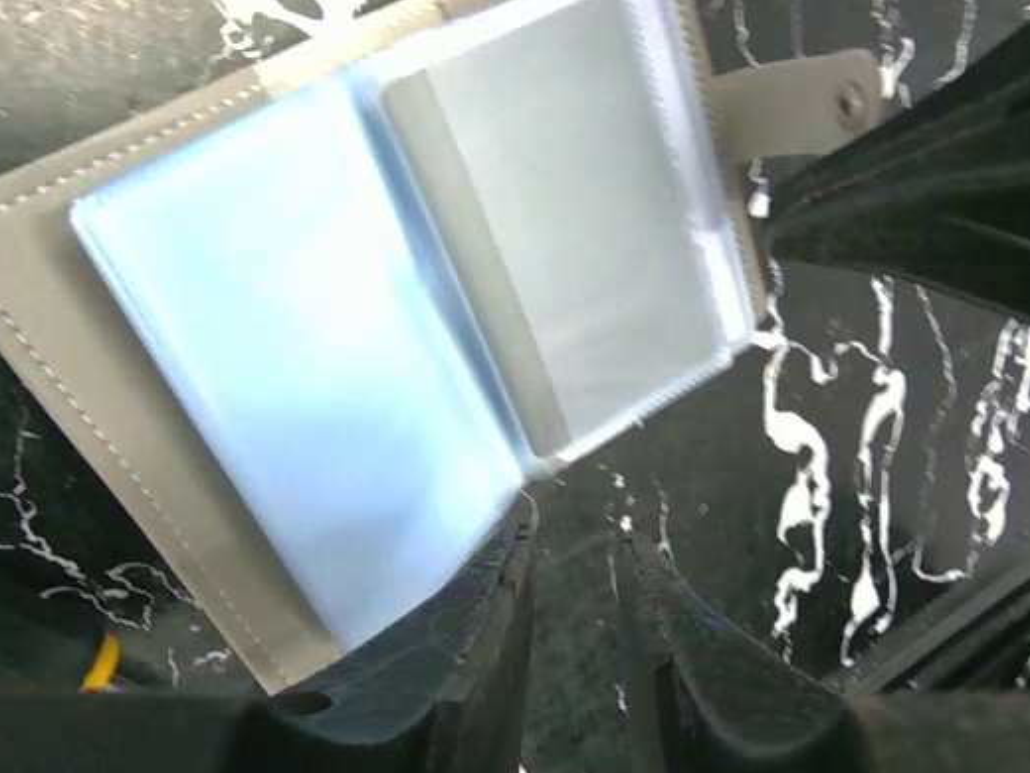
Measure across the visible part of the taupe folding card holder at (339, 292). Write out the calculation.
Real size: about 10.2 cm
Edges: (309, 40), (614, 435)
Size in pixels = sqrt((614 - 309)^2 + (435 - 40)^2) = 499 px
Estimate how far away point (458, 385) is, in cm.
18.0
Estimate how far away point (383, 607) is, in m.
0.167
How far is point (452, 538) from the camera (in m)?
0.181
